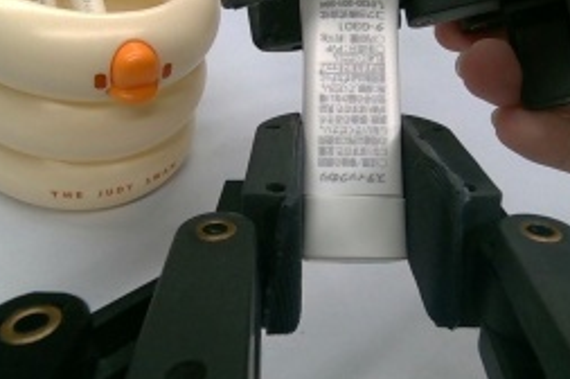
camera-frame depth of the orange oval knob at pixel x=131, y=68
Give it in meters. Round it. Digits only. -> 0.16
